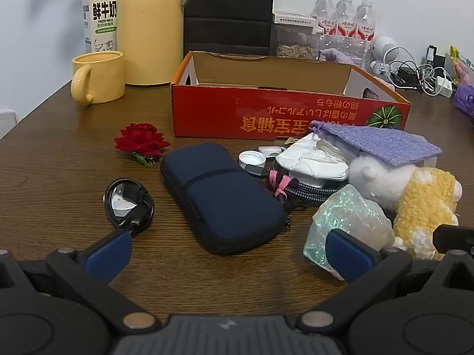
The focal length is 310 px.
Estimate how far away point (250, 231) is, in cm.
22.3
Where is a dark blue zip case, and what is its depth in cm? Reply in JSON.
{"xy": [223, 197], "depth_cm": 24.8}
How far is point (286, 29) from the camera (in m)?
0.670
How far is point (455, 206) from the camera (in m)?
0.225
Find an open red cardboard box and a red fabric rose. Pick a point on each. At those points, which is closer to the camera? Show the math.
Open red cardboard box: at (272, 112), depth ≈ 38.3 cm
Red fabric rose: at (140, 138), depth ≈ 33.2 cm
Depths: 33.2 < 38.3
Closer: red fabric rose
